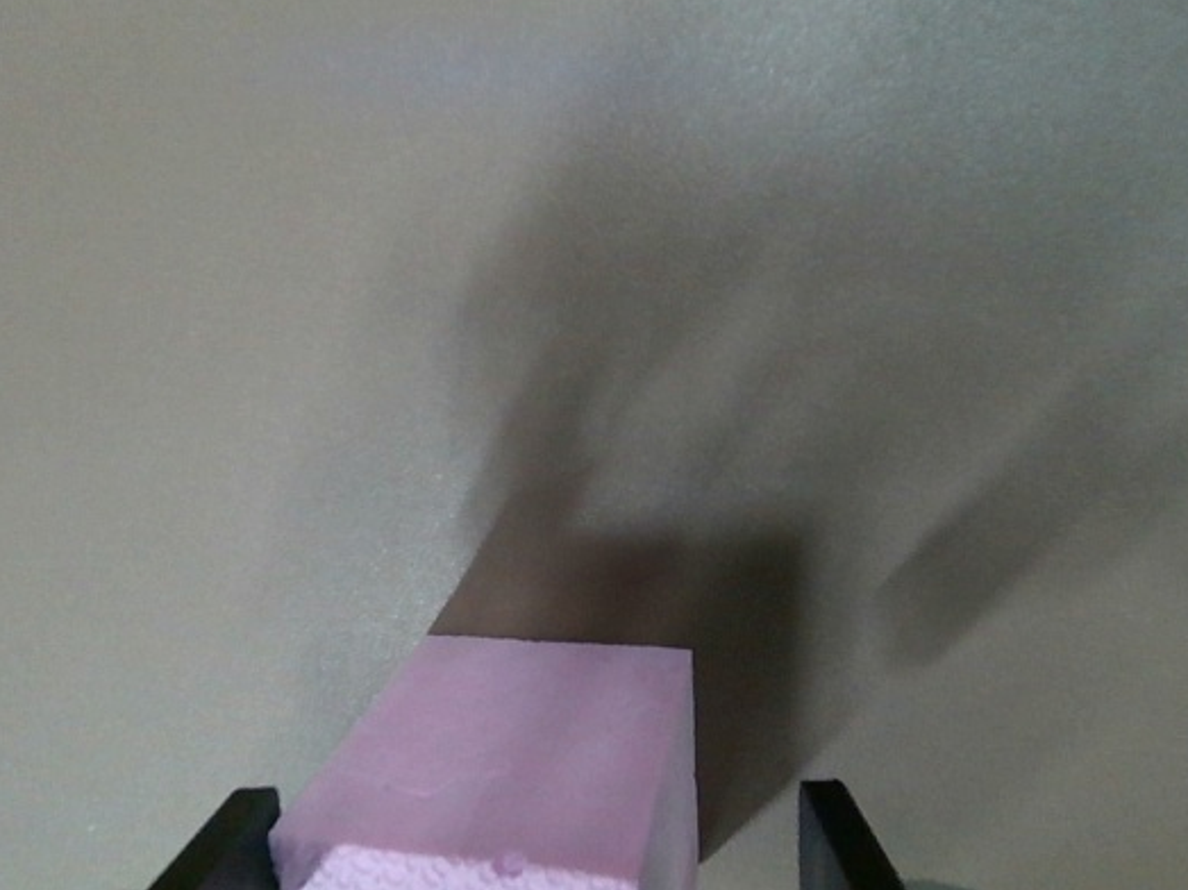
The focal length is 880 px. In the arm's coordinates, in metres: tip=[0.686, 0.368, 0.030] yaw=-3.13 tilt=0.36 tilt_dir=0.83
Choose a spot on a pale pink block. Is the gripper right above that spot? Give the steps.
Pale pink block: at (487, 857)
Going straight down, the gripper lands at: (542, 795)
Error right in the image ≈ 0.001 m
Error up in the image ≈ 0.014 m (measured in the arm's xy plane; from this camera angle, the point appears below the landing spot)
Image right, in the arm's axes = (cos(yaw), sin(yaw)) = (cos(-3.13), sin(-3.13)) = (-1.000, -0.012)
Image up, in the arm's axes = (-sin(yaw), cos(yaw)) = (0.012, -1.000)
Move = error right · image right + error up · image up = 0.001 · (-1.000, -0.012) + 0.014 · (0.012, -1.000) = (-0.001, -0.014) m
Target = tip + move = (0.686, 0.368) + (-0.001, -0.014) = (0.685, 0.354) m
Length of the move = √((-0.001)² + (-0.014)²) = 0.014 m
Lined up (within 0.02 m)? 0.014 < 0.02, so yes
